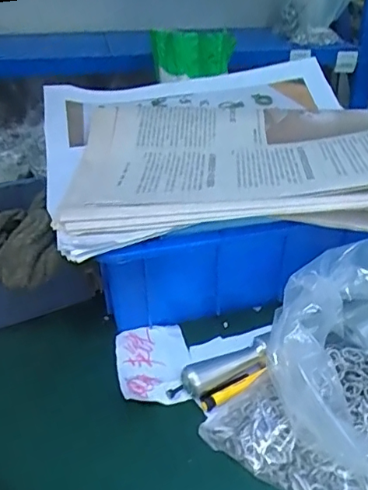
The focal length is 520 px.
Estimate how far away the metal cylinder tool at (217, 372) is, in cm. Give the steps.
Edge pixels: (167, 396), (266, 343)
Physical size parallel to the image plane ≈ 7.8 cm
Size in the image = √((266 - 167)² + (396 - 343)²) = 112 px
Depth = focal length × physical size / size in the image = 520 × 7.8 / 112 = 36.2 cm
